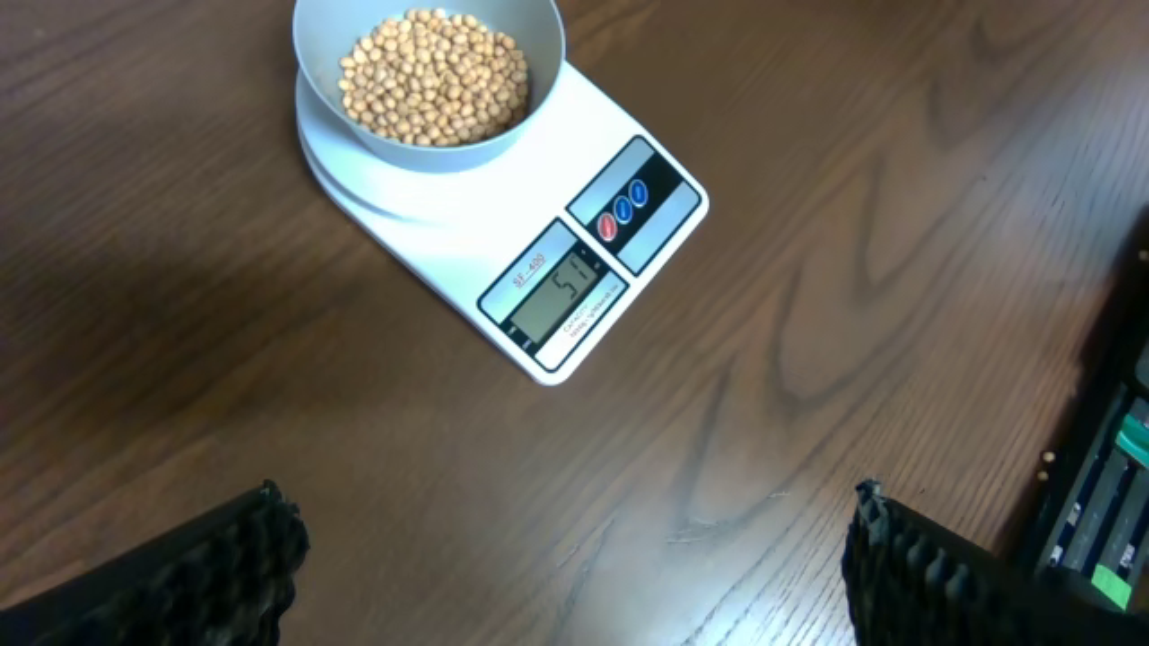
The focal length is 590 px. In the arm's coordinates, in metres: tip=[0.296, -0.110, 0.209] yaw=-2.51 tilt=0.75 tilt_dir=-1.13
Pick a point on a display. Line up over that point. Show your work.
Display: at (564, 286)
Where the gripper would land: (505, 500)
Error right in the picture ≈ 0.026 m
Error up in the picture ≈ 0.111 m
Picture right, in the arm's axes = (cos(yaw), sin(yaw)) = (cos(-2.51), sin(-2.51)) = (-0.807, -0.590)
Picture up, in the arm's axes = (-sin(yaw), cos(yaw)) = (0.590, -0.807)
Move = error right × picture right + error up × picture up = 0.026 × (-0.807, -0.590) + 0.111 × (0.590, -0.807) = (0.045, -0.105) m
Target = tip + move = (0.296, -0.110) + (0.045, -0.105) = (0.341, -0.215) m
Distance to move = √(0.045² + (-0.105)²) = 0.114 m
Already lined up (within 0.02 m)? 0.114 ≥ 0.02, so no
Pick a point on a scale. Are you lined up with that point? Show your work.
Scale: at (541, 234)
Where the gripper would land: (505, 500)
Error right in the picture ≈ 0.012 m
Error up in the picture ≈ 0.138 m
Picture right, in the arm's axes = (cos(yaw), sin(yaw)) = (cos(-2.51), sin(-2.51)) = (-0.807, -0.590)
Picture up, in the arm's axes = (-sin(yaw), cos(yaw)) = (0.590, -0.807)
Move = error right × picture right + error up × picture up = 0.012 × (-0.807, -0.590) + 0.138 × (0.590, -0.807) = (0.072, -0.118) m
Target = tip + move = (0.296, -0.110) + (0.072, -0.118) = (0.368, -0.228) m
Distance to move = √(0.072² + (-0.118)²) = 0.138 m
Lined up (within 0.02 m)? 0.138 ≥ 0.02, so no
